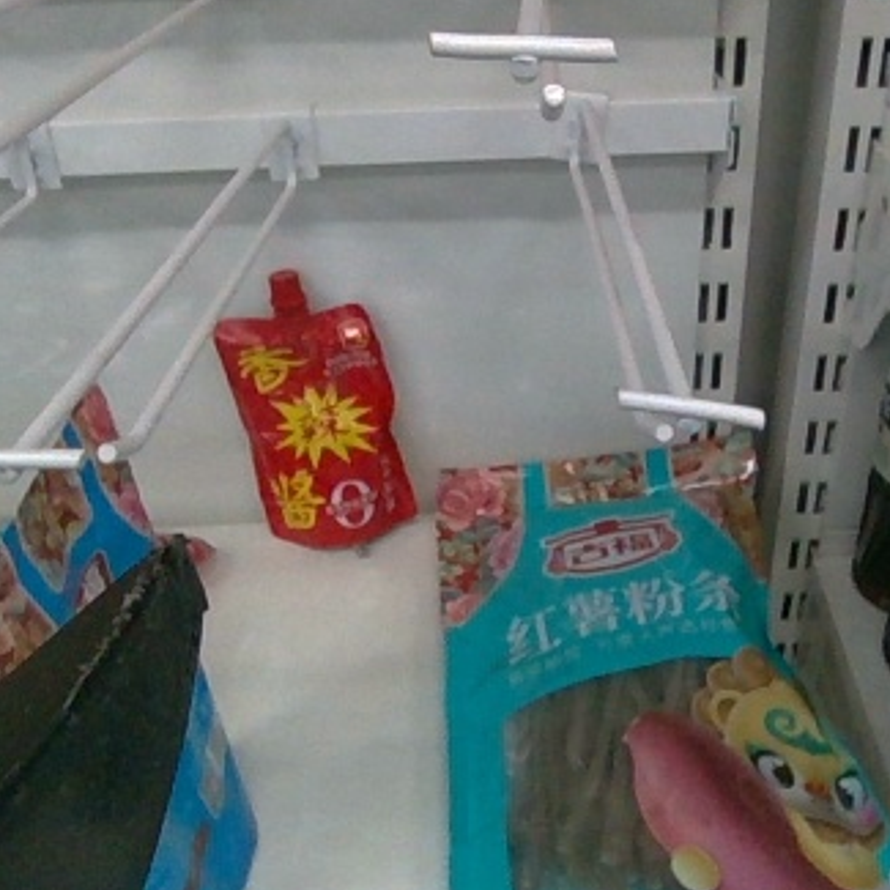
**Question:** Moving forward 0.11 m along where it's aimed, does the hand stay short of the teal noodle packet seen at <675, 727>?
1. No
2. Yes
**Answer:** 2

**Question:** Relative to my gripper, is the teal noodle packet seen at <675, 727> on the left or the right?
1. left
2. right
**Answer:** 2

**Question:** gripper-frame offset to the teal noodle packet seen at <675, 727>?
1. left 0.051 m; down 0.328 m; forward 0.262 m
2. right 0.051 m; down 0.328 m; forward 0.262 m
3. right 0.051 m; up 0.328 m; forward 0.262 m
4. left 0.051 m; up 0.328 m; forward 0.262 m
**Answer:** 2

